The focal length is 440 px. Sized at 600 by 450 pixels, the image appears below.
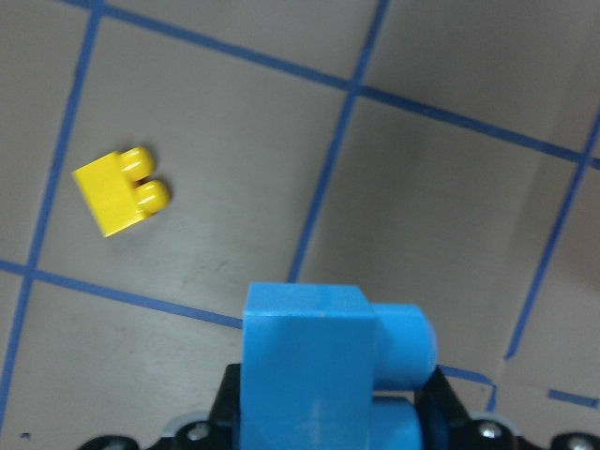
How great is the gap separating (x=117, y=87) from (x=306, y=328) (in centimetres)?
34.6

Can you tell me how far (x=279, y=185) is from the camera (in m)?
0.410

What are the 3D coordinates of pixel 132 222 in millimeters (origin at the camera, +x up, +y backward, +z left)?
(1, -391, 156)

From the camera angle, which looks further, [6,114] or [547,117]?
[547,117]

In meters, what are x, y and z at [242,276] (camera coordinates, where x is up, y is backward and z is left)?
(-0.050, -0.422, 0.063)

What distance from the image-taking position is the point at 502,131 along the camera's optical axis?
0.419 m

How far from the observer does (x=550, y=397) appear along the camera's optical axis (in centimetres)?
47.1

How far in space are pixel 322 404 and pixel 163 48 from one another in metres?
0.355

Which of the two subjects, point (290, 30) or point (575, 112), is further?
point (575, 112)

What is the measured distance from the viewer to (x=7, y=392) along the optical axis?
432 millimetres

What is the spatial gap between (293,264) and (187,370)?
14.9 cm

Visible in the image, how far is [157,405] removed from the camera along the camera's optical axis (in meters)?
0.436

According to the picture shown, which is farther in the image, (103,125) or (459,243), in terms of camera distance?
(459,243)

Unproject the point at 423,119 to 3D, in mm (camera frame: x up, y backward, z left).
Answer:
(98, -410, -108)

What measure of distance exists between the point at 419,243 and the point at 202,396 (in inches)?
10.38

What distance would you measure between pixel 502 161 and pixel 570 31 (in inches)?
5.22

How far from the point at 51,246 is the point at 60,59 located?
16.9 centimetres

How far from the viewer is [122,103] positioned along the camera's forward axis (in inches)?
15.41

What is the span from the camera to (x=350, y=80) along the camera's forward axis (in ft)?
1.311

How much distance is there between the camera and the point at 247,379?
4.95 inches

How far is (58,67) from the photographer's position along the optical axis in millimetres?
383
